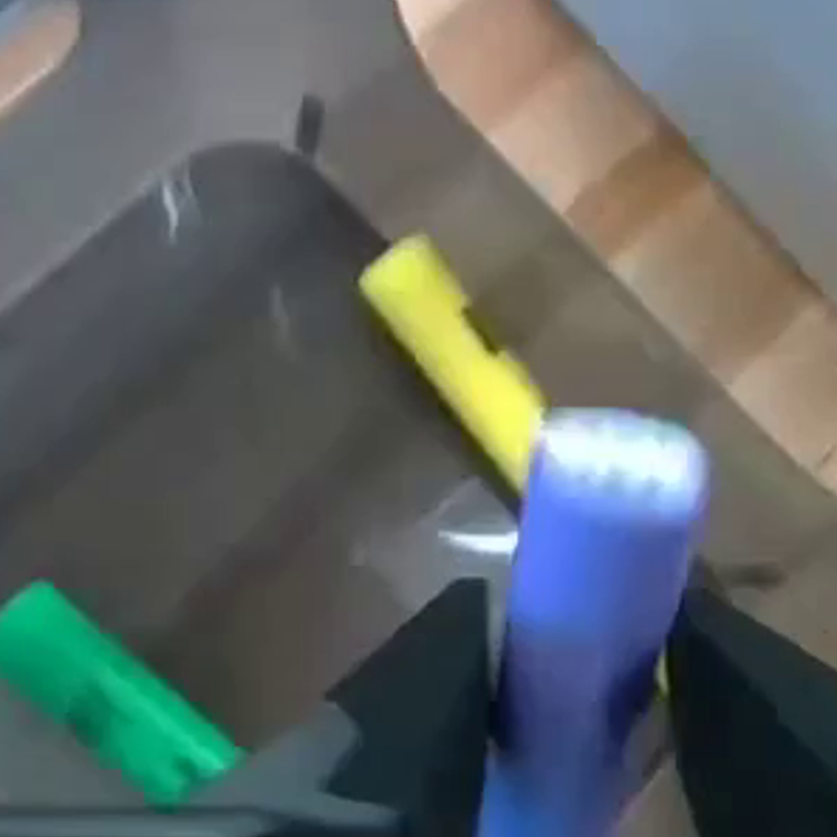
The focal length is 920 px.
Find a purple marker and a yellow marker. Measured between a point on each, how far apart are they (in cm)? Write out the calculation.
Purple marker: pixel (575, 566), depth ≈ 8.9 cm
Yellow marker: pixel (448, 380), depth ≈ 19.7 cm
Gap across the image ≈ 3.5 cm
Depth gap = 19.7 - 8.9 = 10.8 cm
Total distance = √(gap across the image² + depth gap²) = √(3.5² + 10.8²) = 11.4 cm
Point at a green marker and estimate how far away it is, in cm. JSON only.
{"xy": [100, 694], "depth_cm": 17.0}
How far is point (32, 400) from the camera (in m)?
0.186
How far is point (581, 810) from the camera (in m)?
0.102
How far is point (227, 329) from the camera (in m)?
0.199
